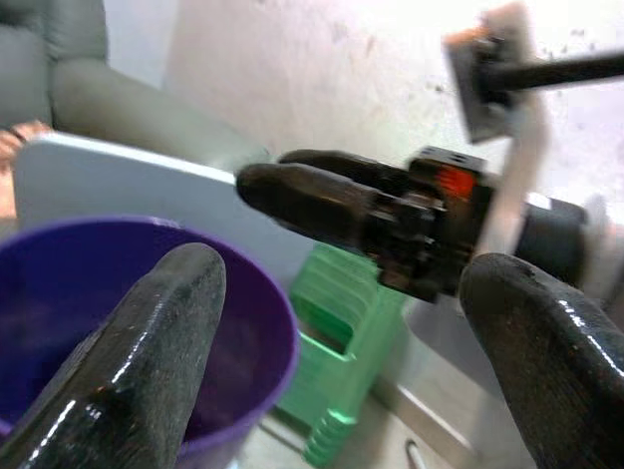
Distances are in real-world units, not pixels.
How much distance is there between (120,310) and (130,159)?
480 millimetres

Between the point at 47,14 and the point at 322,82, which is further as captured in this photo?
the point at 322,82

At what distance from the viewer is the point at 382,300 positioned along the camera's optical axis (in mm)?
804

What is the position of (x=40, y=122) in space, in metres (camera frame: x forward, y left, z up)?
(0.906, 0.606, 0.250)

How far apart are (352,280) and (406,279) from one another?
0.687 m

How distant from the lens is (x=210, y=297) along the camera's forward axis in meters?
0.092

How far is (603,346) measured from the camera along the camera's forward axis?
0.061 meters

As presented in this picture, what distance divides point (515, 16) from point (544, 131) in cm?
3.2

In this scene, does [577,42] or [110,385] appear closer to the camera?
[110,385]

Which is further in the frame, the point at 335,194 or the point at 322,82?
the point at 322,82

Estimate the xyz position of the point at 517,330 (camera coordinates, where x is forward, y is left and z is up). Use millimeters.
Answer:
(78, -40, -19)

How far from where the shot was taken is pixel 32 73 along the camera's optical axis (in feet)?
2.927

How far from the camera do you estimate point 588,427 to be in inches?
2.36

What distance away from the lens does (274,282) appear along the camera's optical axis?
1.532 ft

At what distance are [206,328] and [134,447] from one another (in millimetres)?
31

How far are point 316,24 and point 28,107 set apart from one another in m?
0.741

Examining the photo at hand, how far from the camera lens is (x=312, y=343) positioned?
856 mm

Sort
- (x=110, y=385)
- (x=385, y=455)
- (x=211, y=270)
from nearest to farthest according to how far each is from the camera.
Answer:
1. (x=110, y=385)
2. (x=211, y=270)
3. (x=385, y=455)

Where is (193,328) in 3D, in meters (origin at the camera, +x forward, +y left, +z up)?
(0.080, 0.023, -0.019)

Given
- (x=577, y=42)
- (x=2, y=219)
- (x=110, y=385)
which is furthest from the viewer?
(x=577, y=42)

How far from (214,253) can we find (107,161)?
46.0 centimetres

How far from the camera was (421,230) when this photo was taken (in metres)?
0.129

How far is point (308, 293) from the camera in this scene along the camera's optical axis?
853 mm
